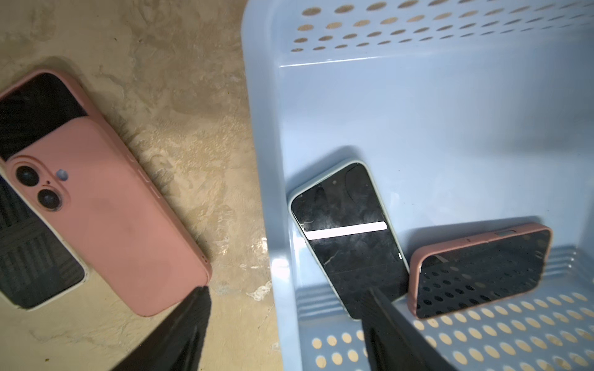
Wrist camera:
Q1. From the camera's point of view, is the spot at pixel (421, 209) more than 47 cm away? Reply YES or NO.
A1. NO

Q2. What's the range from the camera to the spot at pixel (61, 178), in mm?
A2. 144 mm

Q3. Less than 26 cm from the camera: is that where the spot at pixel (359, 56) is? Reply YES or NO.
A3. YES

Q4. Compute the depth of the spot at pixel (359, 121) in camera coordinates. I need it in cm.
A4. 16.6 cm

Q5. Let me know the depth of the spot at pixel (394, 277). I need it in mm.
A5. 196 mm

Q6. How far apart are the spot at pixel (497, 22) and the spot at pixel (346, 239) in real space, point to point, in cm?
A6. 17.1 cm

